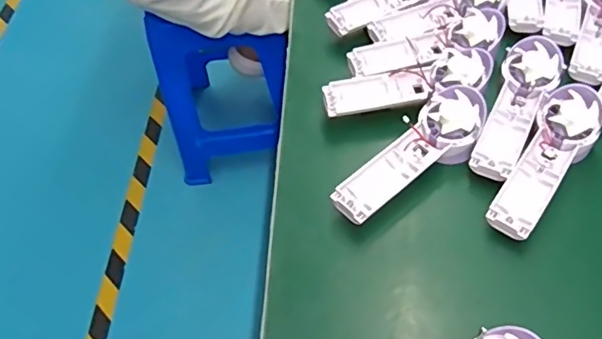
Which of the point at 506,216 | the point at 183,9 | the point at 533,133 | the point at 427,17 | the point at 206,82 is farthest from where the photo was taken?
the point at 206,82

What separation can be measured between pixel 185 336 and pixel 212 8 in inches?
26.69

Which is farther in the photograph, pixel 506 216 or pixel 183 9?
pixel 183 9

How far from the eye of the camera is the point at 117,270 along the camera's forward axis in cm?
131.5

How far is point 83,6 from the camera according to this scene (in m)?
1.831

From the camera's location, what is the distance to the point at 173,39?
1.176 metres

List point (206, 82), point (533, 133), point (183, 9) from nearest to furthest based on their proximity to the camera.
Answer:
point (533, 133)
point (183, 9)
point (206, 82)

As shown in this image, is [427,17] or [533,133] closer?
[533,133]

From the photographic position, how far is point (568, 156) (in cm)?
47.1

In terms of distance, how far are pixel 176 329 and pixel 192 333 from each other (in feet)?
0.124

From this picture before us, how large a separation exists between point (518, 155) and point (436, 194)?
0.287ft

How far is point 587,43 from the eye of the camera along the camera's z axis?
563 millimetres

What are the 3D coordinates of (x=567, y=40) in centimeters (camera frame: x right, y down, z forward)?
(30.6, -14.8, 56.1)

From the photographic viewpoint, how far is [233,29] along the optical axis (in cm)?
106.4

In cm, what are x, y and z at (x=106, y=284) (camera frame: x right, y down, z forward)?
(-42.6, 26.4, 127.1)

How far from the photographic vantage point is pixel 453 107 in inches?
19.54

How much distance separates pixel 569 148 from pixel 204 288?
0.924 metres

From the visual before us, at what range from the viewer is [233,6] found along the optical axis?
1.023 m

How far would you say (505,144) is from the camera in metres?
0.488

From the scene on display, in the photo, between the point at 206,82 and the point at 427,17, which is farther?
the point at 206,82

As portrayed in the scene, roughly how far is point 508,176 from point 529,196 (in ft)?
0.091

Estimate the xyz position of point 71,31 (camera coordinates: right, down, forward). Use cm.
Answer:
(-68.4, -41.9, 179.9)

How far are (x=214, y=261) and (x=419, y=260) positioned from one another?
85.2 centimetres
